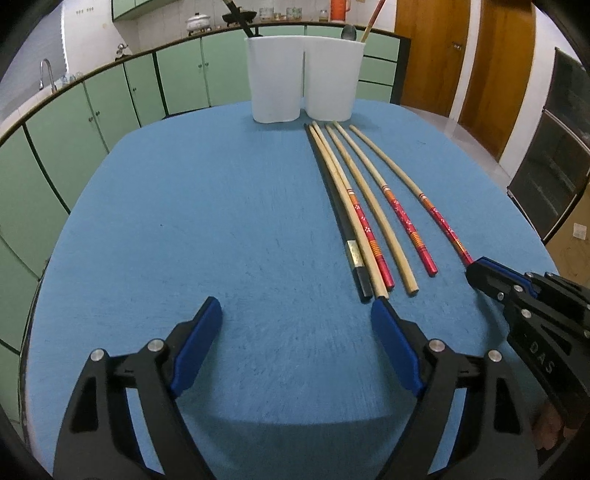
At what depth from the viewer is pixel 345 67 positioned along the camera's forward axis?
0.700 feet

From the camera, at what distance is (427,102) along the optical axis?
6.210 ft

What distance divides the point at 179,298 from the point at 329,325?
0.09 m

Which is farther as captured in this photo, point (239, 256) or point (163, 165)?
point (163, 165)

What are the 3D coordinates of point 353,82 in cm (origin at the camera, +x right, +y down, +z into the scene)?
(7.4, -20.8, 23.6)

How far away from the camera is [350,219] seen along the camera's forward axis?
0.16 metres

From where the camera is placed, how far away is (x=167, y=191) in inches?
7.23

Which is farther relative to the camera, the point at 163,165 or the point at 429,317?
the point at 163,165

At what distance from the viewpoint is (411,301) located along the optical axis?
120 mm

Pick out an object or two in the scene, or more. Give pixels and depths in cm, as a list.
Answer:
- blue table [221,221]: 15.9 cm
- black chopstick [339,217]: 16.1 cm

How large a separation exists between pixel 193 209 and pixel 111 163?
8.65 inches

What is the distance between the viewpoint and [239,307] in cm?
11.9

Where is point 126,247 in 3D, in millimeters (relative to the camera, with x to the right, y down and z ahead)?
(-135, 4, 144)

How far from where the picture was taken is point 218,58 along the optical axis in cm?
128.4

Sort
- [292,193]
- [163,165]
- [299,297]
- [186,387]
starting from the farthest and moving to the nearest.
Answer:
[163,165] > [292,193] > [299,297] > [186,387]

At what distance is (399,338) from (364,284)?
1.88 inches

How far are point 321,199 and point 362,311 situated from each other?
0.09 meters

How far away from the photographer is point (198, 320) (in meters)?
0.09
